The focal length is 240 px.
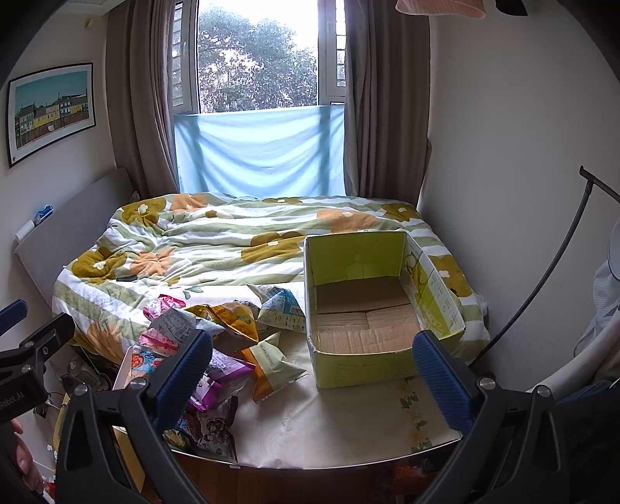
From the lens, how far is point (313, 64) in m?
1.107

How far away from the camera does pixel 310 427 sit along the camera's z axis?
0.341 m

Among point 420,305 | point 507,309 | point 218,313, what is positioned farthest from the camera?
point 507,309

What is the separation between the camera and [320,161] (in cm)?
158.4

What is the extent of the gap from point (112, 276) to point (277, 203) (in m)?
0.998

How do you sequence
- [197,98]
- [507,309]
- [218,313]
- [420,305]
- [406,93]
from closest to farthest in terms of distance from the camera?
[218,313] < [420,305] < [507,309] < [406,93] < [197,98]

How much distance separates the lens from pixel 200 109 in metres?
1.277

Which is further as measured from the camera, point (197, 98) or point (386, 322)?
point (197, 98)

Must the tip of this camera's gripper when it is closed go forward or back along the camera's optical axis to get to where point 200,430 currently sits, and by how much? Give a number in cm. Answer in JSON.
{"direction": "forward", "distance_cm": 12.2}

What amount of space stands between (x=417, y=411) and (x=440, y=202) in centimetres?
129.1

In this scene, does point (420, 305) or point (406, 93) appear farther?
point (406, 93)

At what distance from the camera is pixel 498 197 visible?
2.412 feet

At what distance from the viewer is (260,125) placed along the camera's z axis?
1412mm

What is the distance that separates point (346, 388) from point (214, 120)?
1.712 metres

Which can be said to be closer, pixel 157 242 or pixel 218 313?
pixel 218 313

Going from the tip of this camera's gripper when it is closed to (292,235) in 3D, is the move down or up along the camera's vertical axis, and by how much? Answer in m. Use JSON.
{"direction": "up", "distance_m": 0.170}

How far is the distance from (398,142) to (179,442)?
166.6 centimetres

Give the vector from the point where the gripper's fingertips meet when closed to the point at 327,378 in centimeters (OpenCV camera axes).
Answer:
(2.9, 15.2, 23.2)

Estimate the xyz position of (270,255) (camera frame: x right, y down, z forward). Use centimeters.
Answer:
(-16.6, -3.8, 101.6)

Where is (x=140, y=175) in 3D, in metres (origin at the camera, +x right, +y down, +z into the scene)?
(-1.226, -0.645, 1.330)

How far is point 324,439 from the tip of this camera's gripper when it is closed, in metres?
0.322

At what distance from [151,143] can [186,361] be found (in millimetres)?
1708

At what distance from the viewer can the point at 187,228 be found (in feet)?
3.817

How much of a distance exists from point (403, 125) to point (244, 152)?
1.086m

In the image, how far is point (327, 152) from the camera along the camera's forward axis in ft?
5.075

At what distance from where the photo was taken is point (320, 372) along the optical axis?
34.8cm

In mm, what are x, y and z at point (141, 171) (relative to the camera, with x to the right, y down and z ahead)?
(-1219, -675, 1323)
